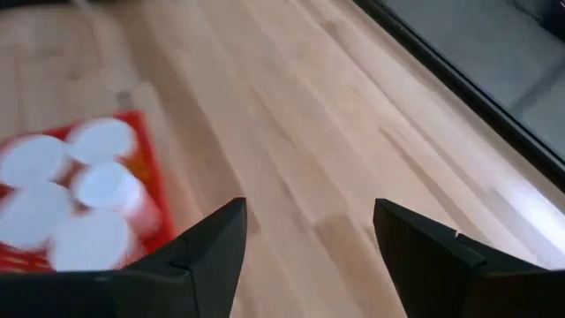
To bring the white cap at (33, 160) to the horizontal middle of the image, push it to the right.
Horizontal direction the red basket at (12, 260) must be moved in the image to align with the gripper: right.
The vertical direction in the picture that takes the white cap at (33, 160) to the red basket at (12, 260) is down.
